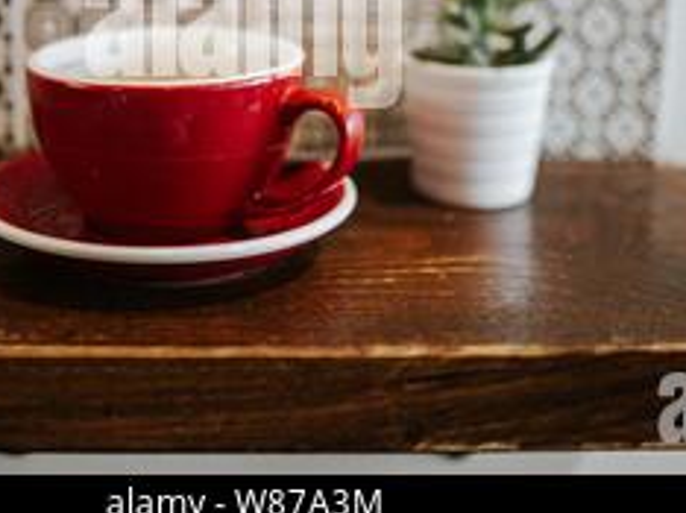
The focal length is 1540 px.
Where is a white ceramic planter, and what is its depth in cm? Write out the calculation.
Pixel: (476, 130)
Edges: (461, 203), (488, 68)
Span in pixels = √((488 - 461)² + (203 - 68)²) = 138 px
Physical span ≈ 6.0 cm
Depth = focal length × physical span / span in pixels = 1540 × 6.0 / 138 = 67.0 cm
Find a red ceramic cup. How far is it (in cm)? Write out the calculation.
Pixel: (180, 136)
Edges: (33, 124), (362, 142)
Span in pixels = √((362 - 33)² + (142 - 124)²) = 329 px
Physical span ≈ 12.4 cm
Depth = focal length × physical span / span in pixels = 1540 × 12.4 / 329 = 58.0 cm
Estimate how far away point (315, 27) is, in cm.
72.9
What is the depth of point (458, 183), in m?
0.671
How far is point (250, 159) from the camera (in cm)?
58.5
